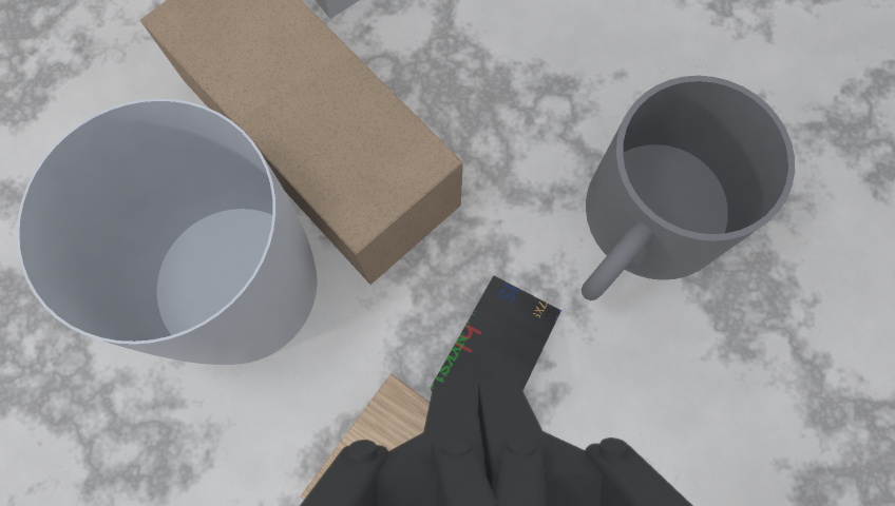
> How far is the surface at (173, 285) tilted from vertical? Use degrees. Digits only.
90
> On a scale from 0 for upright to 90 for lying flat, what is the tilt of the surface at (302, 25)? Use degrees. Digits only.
90
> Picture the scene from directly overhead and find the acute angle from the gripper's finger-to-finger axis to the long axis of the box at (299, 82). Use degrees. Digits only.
48
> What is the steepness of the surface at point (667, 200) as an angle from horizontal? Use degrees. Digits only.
0
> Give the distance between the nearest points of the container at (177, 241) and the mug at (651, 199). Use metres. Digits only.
0.13
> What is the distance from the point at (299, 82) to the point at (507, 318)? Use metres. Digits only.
0.16
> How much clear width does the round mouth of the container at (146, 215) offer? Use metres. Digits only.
0.10
